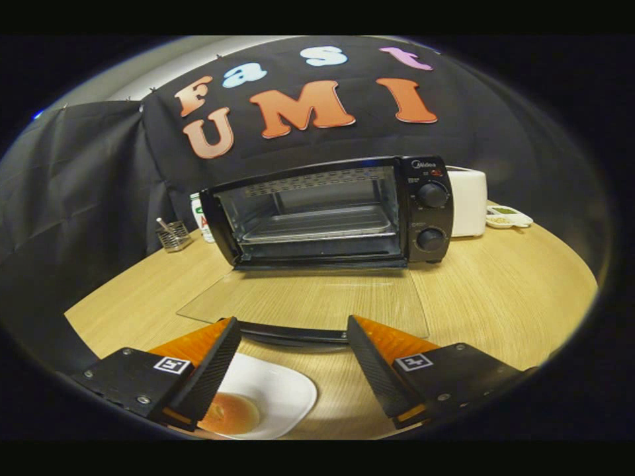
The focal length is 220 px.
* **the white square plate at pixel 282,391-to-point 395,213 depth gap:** 14 cm
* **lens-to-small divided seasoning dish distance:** Not in frame
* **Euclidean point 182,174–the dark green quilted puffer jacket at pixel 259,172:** No dark green quilted puffer jacket in view
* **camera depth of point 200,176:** 98 cm
